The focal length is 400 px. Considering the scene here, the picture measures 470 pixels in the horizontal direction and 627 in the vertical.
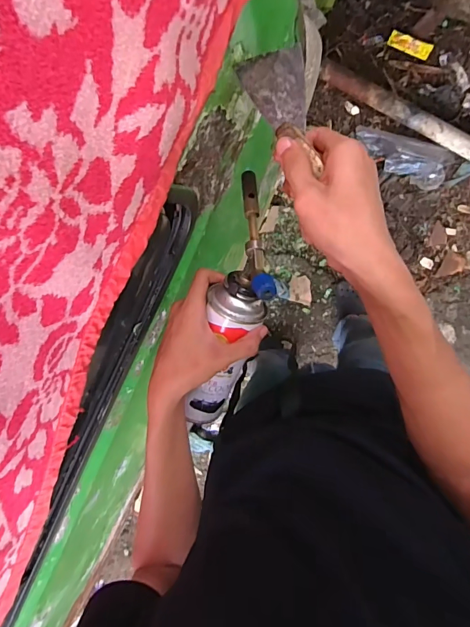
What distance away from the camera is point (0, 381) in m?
0.31

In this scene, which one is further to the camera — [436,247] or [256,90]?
[436,247]

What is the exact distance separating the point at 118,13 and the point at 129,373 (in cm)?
39.0

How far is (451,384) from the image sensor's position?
324 mm

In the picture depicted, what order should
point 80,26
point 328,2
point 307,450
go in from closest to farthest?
point 80,26
point 307,450
point 328,2

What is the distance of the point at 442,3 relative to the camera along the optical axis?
1.09 m

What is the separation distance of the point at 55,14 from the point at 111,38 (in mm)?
36

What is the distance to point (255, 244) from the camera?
0.39 m

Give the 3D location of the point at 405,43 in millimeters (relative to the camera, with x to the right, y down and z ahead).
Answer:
(488, -772, 1151)

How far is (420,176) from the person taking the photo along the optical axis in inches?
48.57

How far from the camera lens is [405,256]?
1.31 m

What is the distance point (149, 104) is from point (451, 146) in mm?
1180

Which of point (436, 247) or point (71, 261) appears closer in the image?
point (71, 261)

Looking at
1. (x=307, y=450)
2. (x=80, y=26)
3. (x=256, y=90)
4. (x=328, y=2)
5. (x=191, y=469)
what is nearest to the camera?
(x=80, y=26)

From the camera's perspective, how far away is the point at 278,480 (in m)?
0.37

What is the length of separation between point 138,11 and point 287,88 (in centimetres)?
14.8

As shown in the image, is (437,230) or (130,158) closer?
(130,158)

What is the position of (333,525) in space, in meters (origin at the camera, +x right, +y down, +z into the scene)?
(0.073, 0.157, 0.298)

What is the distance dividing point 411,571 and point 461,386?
14.5cm

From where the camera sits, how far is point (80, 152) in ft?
0.80

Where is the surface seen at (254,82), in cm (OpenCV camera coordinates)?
(1.7, -19.8, 34.4)

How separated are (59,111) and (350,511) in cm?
32.8

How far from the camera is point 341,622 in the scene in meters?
0.23
